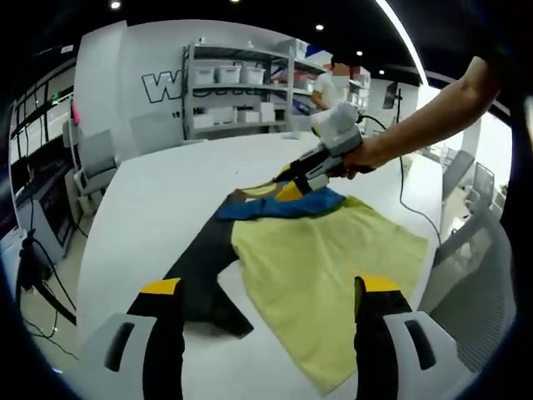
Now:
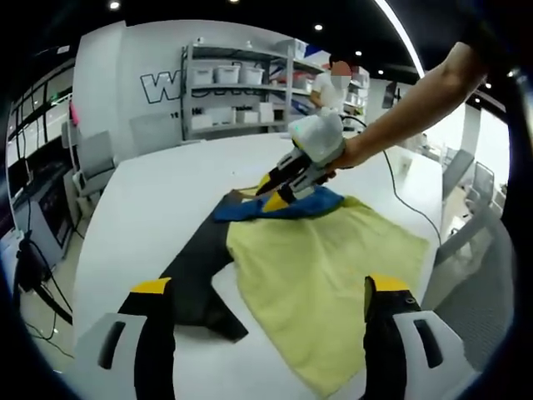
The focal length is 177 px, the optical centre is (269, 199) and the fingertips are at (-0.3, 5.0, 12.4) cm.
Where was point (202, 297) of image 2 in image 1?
[209, 295]
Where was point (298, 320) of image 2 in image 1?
[302, 316]
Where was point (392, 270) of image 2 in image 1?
[392, 269]
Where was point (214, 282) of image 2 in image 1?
[220, 280]
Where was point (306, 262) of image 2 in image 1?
[309, 260]
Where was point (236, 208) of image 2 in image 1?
[240, 207]
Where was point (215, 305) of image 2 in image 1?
[221, 302]
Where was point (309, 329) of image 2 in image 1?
[313, 325]
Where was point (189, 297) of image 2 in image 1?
[196, 294]
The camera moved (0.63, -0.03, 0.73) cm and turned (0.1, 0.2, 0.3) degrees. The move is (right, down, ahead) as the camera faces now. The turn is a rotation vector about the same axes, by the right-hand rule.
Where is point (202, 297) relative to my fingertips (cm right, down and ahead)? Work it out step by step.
In image 1: (209, 295)
Lens distortion: too large to triangulate
Depth by eye ≈ 18.1 cm
Right of the camera ≈ -8.2 cm
Down from the camera ≈ 12.1 cm
Offset = (right, down, depth) − fingertips = (-8.2, 12.1, 18.1) − (-0.3, 5.0, 12.4) = (-7.9, 7.1, 5.7) cm
Would closing now pinch that exact spot? no
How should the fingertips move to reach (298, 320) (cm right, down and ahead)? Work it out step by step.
In image 1: (302, 316)
Lens distortion: too large to triangulate
Depth by eye ≈ 17.5 cm
Right of the camera ≈ 3.5 cm
Down from the camera ≈ 14.6 cm
Offset = (right, down, depth) − fingertips = (3.5, 14.6, 17.5) − (-0.3, 5.0, 12.4) = (3.8, 9.6, 5.1) cm
Would closing now pinch that exact spot? no
